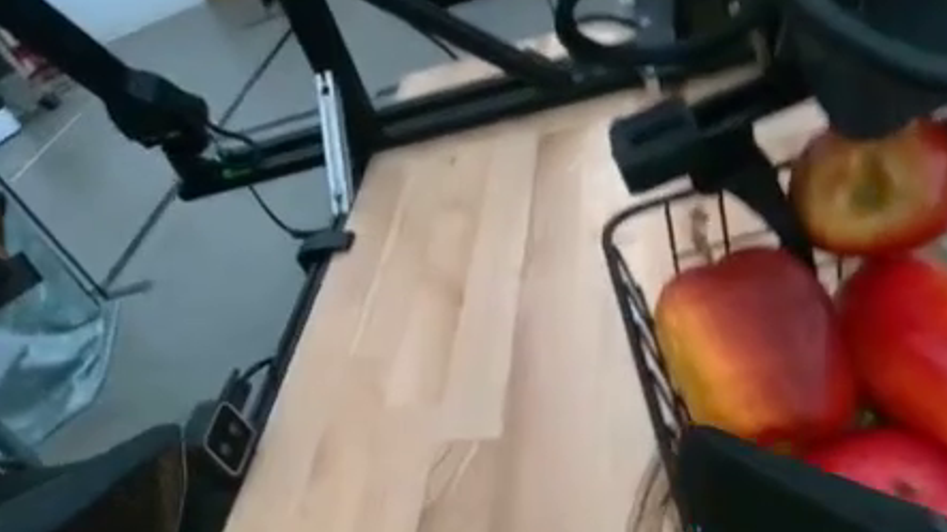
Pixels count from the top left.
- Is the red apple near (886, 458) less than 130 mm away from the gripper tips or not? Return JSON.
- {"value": false}
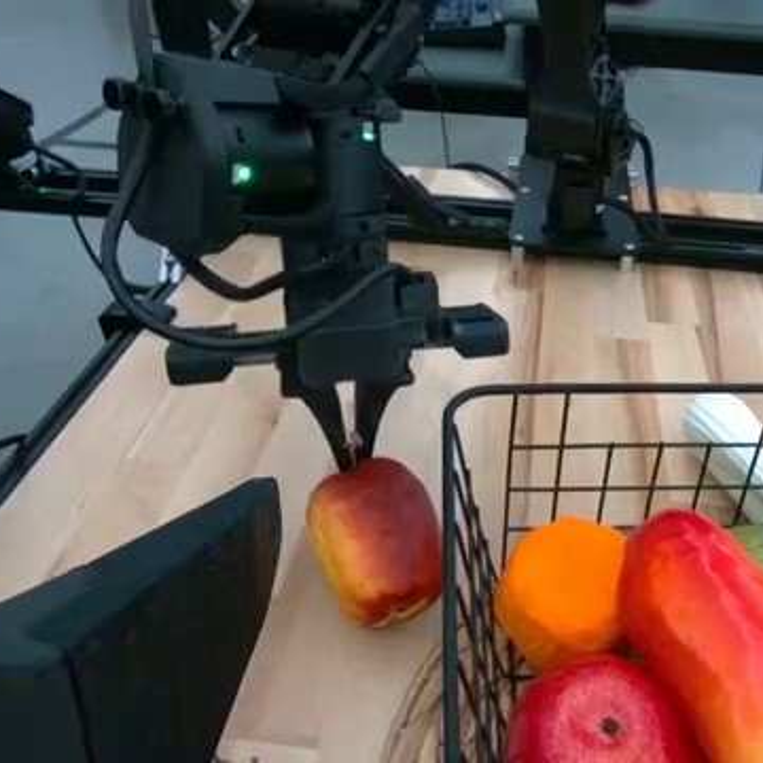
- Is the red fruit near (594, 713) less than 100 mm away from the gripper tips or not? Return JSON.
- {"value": false}
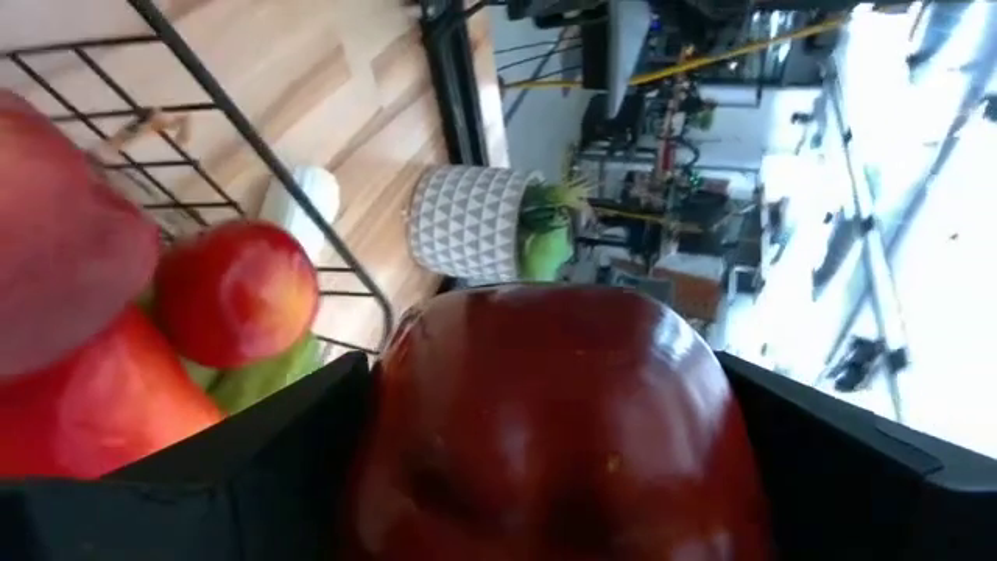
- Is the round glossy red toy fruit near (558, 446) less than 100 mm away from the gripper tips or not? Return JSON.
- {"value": true}
